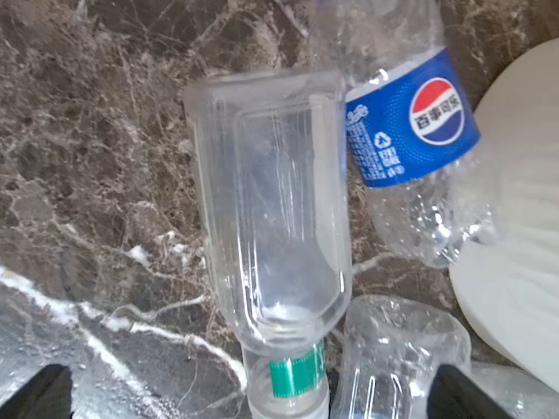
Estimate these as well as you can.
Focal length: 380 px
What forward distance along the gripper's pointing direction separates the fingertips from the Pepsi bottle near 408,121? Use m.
approximately 0.090 m
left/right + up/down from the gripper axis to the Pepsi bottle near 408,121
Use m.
right 0.070 m; up 0.034 m
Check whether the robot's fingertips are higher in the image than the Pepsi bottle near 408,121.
no
